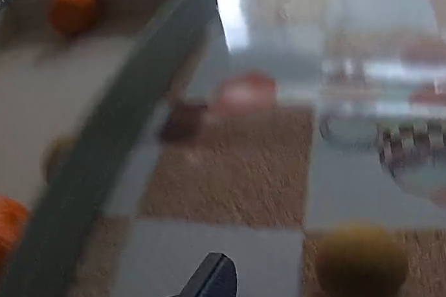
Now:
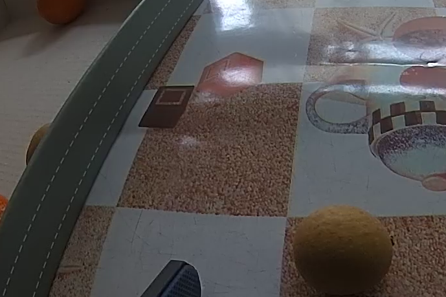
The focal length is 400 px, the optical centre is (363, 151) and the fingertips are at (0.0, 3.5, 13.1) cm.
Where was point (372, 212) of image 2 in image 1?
[385, 226]
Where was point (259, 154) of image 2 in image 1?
[274, 169]
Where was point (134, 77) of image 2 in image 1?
[148, 90]
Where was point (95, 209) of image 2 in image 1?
[113, 218]
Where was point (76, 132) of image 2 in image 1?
[93, 143]
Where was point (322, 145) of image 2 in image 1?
[336, 162]
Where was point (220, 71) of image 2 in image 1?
[235, 88]
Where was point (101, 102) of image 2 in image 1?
[116, 113]
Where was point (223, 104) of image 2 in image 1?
[238, 120]
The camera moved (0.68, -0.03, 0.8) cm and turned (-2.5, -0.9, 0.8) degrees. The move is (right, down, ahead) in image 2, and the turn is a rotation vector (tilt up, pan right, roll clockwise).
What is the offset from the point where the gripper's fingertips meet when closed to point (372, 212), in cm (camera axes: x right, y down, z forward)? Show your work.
Same point in image 1: (385, 226)
Lens distortion: small
Without the rotation = (385, 226) rotated by (2.5, 0.9, -0.8) degrees = (392, 208)
Parallax in x = 392 - 372 = 20 px
Pixels from centre = 392 - 363 = 29 px
Depth = (focal length * move right - pixels from centre * move ahead) / parallax = (400 * 0.68 - 29 * 0.8) / 20 = (272 - 23.2) / 20 = 248.8 / 20 = 12.4 cm
Right of the camera = (x - centre x) * depth / focal length = (372 - 363) * 12.4 / 400 = 0.3 cm
Down from the camera = (y - centre y) * depth / focal length = (212 - 151) * 12.4 / 400 = 1.9 cm
Offset = (right, down, depth) - fingertips = (0.3, 1.9, 12.4) - (0.0, 3.5, 13.1) = (0.3, -1.6, -0.7) cm
Is that point where the fingertips would close? maybe
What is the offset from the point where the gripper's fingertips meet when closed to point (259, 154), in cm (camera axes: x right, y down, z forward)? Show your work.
Same point in image 1: (274, 169)
Lens distortion: small
Without the rotation = (274, 169) rotated by (2.5, 0.9, -0.8) degrees = (281, 153)
Parallax in x = 281 - 259 = 22 px
Pixels from centre = 281 - 363 = -82 px
Depth = (focal length * move right - pixels from centre * move ahead) / parallax = (400 * 0.68 - (-82) * 0.8) / 22 = (272 - (-65.6)) / 22 = 337.6 / 22 = 15.3 cm
Right of the camera = (x - centre x) * depth / focal length = (259 - 363) * 15.3 / 400 = -4.0 cm
Down from the camera = (y - centre y) * depth / focal length = (154 - 151) * 15.3 / 400 = 0.1 cm
Offset = (right, down, depth) - fingertips = (-4.0, 0.1, 15.3) - (0.0, 3.5, 13.1) = (-4.0, -3.4, 2.2) cm
Is that point where the fingertips would close? no
